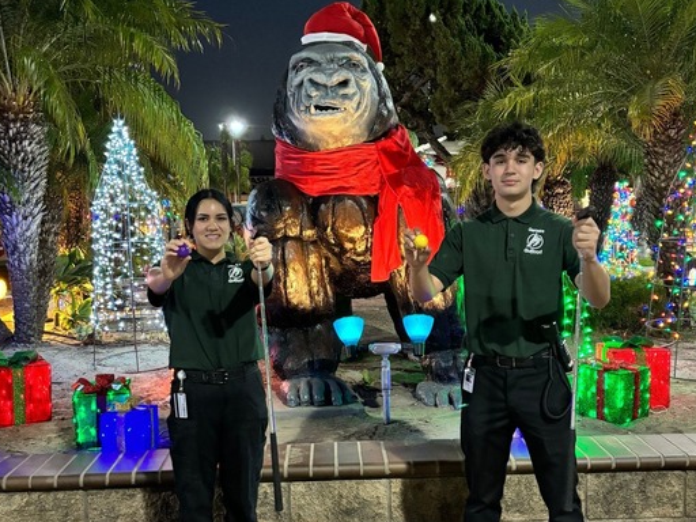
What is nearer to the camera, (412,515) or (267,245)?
(267,245)

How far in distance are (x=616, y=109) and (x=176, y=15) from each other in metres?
5.54

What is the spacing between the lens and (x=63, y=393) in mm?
4924

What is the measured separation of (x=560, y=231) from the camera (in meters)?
2.31

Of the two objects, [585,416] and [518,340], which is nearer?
[518,340]

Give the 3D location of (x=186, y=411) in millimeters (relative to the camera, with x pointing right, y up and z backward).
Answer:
(-551, -514, -2342)

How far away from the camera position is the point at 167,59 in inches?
304

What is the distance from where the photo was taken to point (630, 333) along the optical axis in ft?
26.3

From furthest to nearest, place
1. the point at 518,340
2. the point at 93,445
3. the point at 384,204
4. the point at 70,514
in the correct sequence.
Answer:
the point at 384,204 > the point at 93,445 > the point at 70,514 > the point at 518,340

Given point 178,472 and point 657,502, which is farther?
point 657,502

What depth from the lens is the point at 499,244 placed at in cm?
236

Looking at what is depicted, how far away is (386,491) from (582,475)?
808 mm

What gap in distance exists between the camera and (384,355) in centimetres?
370

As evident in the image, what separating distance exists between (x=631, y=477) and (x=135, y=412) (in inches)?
85.7

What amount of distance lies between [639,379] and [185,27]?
6.57 metres

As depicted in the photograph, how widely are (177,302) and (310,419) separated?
170cm

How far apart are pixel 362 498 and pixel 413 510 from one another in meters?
0.22

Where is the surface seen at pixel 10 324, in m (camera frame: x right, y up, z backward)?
(-4.78, -0.90, -9.69)

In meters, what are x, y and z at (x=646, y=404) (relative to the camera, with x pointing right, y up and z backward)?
(1.73, -0.83, -3.98)

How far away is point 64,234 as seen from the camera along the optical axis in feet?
43.4

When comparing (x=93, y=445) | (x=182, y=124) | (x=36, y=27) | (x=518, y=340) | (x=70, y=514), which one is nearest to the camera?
(x=518, y=340)

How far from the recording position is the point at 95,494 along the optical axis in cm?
276

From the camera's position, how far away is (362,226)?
14.1ft
